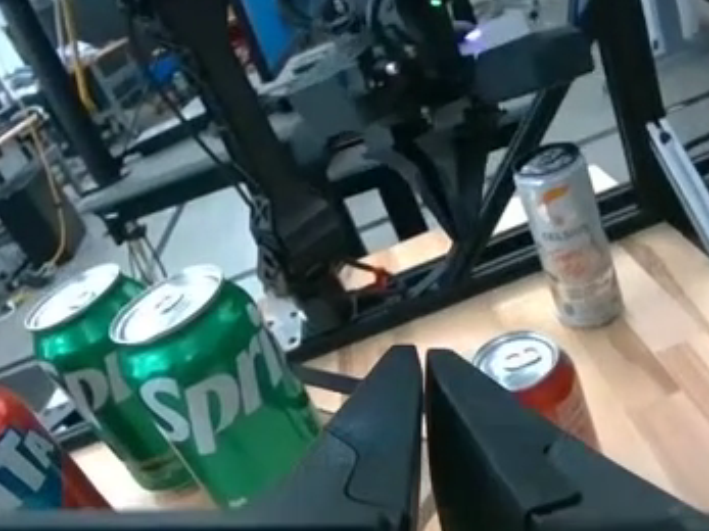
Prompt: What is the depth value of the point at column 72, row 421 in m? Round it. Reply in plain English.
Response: The picture puts the point at column 72, row 421 at a depth of 0.77 meters.

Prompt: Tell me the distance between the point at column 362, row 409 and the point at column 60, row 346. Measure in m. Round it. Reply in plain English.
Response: The point at column 362, row 409 and the point at column 60, row 346 are 0.28 meters apart.

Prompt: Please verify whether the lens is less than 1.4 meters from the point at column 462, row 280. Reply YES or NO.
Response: YES

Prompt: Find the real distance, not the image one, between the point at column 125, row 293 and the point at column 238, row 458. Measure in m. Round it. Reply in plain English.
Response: The distance of the point at column 125, row 293 from the point at column 238, row 458 is about 0.11 meters.

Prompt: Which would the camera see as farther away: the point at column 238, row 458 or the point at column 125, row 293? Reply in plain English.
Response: Ranking the point at column 238, row 458 and the point at column 125, row 293 by depth, the farther comes out as the point at column 125, row 293.

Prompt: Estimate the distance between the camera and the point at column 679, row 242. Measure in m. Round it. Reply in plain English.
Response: The camera is separated from the point at column 679, row 242 by 0.62 meters.

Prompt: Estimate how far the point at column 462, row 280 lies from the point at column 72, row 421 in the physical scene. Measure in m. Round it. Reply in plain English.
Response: The actual distance between the point at column 72, row 421 and the point at column 462, row 280 is close to 0.48 meters.

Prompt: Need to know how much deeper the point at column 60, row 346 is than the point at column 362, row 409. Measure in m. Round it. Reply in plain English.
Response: Along the optical axis, the point at column 60, row 346 is offset behind the point at column 362, row 409 by 0.24 meters.

